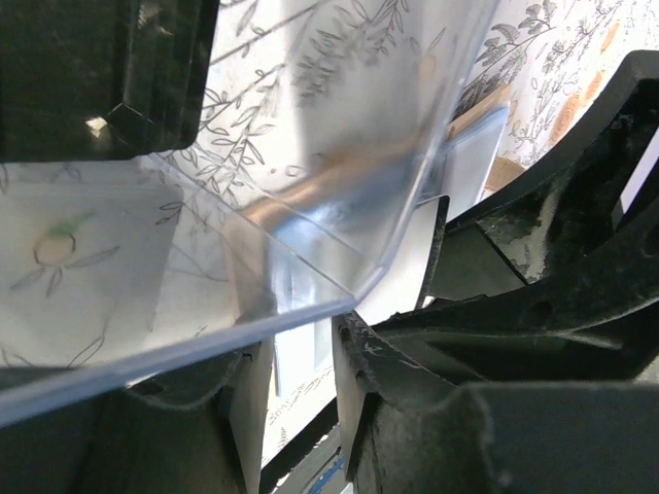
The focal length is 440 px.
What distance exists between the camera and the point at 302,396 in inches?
8.60

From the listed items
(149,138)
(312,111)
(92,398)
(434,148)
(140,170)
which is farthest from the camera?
(434,148)

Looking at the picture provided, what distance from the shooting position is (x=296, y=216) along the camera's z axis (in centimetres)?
14.1

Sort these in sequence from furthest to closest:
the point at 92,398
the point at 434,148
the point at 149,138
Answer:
the point at 434,148
the point at 149,138
the point at 92,398

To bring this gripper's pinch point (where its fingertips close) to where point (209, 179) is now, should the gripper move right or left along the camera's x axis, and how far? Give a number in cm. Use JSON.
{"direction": "left", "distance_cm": 2.1}

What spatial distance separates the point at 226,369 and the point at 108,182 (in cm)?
4.7

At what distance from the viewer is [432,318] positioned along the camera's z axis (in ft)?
0.47

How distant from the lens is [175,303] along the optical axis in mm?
122

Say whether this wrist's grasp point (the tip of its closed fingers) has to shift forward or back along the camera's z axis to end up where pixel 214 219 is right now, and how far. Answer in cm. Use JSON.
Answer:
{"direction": "back", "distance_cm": 3.1}

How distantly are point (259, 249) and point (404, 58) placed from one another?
78 millimetres

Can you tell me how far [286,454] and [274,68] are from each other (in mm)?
212

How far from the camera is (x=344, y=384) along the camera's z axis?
0.09 m

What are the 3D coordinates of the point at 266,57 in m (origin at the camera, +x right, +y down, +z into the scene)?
(-0.015, -0.046, 0.106)

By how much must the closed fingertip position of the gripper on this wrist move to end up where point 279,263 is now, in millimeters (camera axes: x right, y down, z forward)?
(-6, -15, -6)

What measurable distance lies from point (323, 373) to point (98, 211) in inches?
6.12

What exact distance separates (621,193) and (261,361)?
0.411 feet

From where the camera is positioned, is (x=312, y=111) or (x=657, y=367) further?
(x=312, y=111)

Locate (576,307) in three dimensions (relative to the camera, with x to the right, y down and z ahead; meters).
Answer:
(0.058, 0.014, 0.107)

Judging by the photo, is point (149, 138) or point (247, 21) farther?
point (247, 21)

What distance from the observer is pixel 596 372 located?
121 millimetres

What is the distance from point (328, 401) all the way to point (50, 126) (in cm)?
22.2

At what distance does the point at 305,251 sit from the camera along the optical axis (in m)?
0.15

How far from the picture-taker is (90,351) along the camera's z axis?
10.9cm

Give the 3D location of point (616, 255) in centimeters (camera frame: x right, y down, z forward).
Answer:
(6.3, 0.2, 10.0)

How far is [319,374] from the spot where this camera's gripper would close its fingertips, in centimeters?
8.4

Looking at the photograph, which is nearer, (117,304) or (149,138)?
(149,138)

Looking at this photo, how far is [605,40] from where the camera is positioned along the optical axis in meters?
0.30
